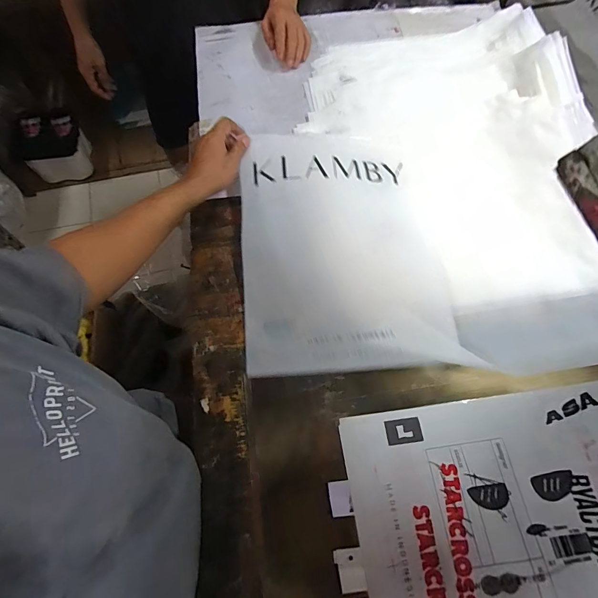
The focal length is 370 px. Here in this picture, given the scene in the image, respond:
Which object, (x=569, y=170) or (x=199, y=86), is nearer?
(x=569, y=170)

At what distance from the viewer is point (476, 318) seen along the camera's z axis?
55.8 centimetres

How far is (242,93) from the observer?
73.4cm

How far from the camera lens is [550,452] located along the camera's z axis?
47.9 centimetres

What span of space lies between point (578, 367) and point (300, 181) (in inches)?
19.38

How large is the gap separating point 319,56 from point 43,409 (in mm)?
802

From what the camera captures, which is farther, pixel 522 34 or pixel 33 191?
pixel 33 191

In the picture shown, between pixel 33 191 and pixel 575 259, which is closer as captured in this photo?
pixel 575 259

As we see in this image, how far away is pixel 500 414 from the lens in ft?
1.635

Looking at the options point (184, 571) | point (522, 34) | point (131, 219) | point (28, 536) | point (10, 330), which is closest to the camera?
point (28, 536)

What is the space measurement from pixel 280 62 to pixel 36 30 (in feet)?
3.401

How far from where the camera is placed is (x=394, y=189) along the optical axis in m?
0.607

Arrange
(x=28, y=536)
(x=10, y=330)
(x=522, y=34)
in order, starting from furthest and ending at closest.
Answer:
1. (x=522, y=34)
2. (x=10, y=330)
3. (x=28, y=536)

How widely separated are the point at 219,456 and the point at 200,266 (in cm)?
28.2

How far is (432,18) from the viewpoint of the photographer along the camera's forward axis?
81.6 cm

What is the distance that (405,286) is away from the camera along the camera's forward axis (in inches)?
21.38

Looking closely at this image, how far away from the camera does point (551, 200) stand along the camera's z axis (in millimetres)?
609

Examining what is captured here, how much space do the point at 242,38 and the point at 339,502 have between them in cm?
89.8

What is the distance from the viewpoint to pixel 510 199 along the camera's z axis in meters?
0.615

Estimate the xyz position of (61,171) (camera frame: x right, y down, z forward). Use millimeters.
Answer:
(-1076, -577, 1659)

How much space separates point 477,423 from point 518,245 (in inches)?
11.63

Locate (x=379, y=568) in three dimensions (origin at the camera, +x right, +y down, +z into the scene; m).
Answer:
(0.094, 0.314, 0.427)

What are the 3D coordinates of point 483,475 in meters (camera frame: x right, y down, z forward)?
(0.235, 0.225, 0.467)
